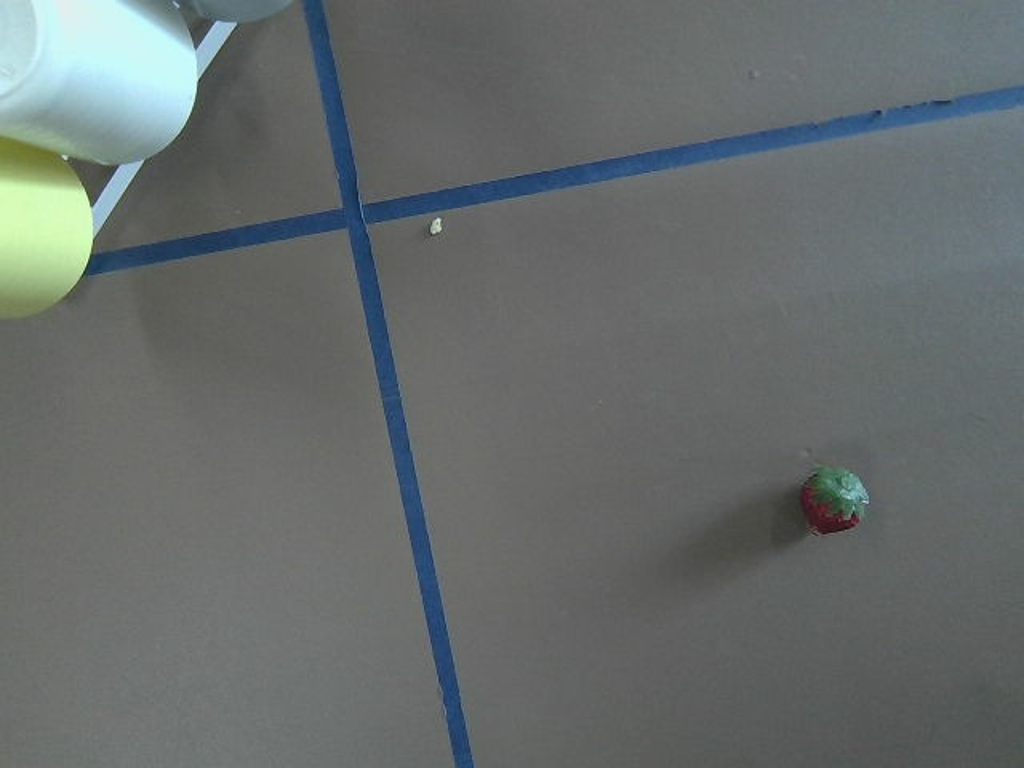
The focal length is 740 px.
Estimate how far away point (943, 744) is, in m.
0.403
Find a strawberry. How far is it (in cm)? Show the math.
Position in the image: (834, 495)
Edge pixels: (823, 466), (844, 529)
Apparent span = √((844 − 823)² + (529 − 466)²) = 66 px
Actual span ≈ 3.1 cm
Distance = focal length × actual span / apparent span = 740 × 3.1 / 66 = 34.8 cm
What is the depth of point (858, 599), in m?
0.394
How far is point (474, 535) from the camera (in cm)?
38.8
